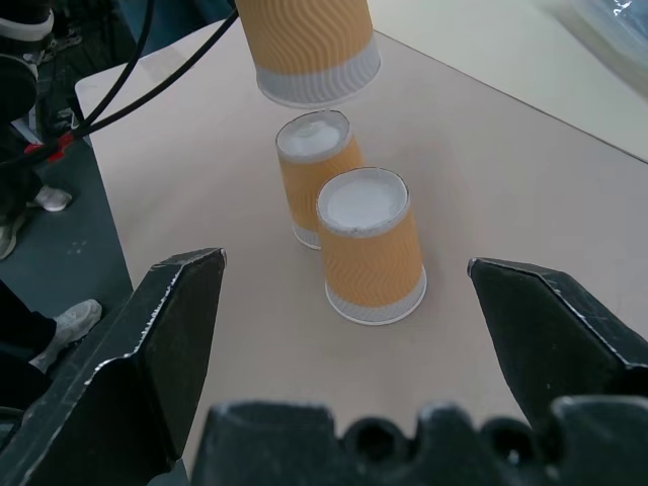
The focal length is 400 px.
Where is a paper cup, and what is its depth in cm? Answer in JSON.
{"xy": [377, 278], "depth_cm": 23.3}
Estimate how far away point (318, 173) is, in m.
0.263
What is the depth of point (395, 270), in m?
0.232
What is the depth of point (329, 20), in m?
0.182
